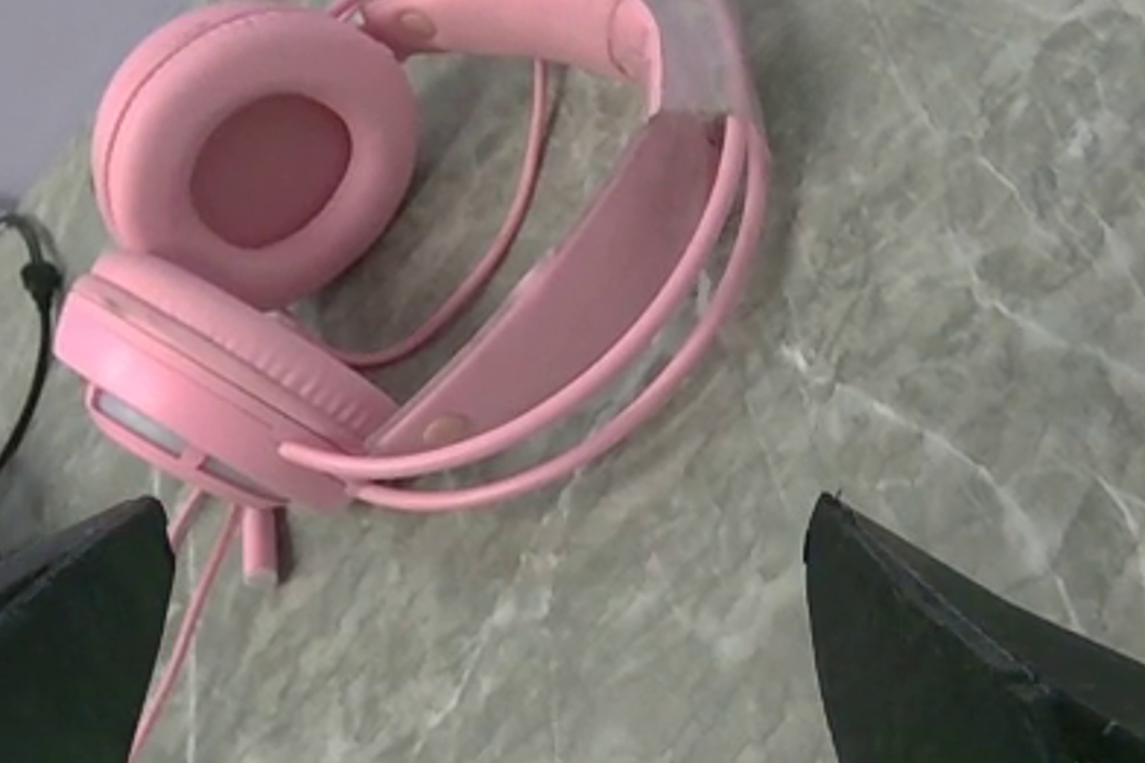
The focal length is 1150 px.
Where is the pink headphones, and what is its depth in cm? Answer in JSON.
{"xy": [255, 127], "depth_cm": 36.2}
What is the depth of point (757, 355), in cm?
29.6
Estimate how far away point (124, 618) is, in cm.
13.3
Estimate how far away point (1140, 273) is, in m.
0.243
